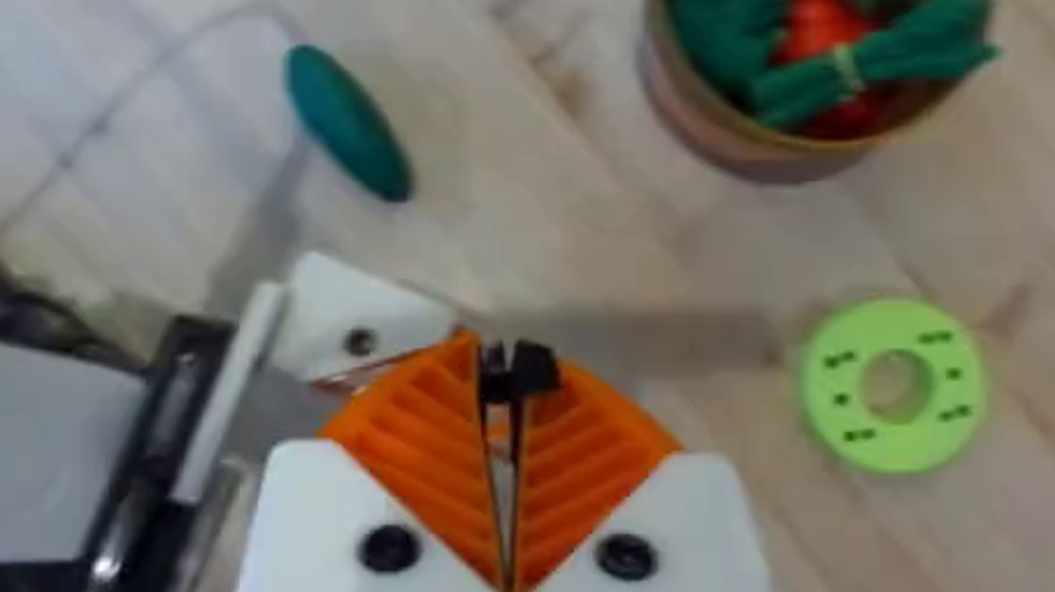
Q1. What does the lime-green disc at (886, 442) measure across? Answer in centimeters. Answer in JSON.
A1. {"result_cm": 9.0}

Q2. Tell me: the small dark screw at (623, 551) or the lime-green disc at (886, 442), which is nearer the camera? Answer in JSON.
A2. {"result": "small dark screw"}

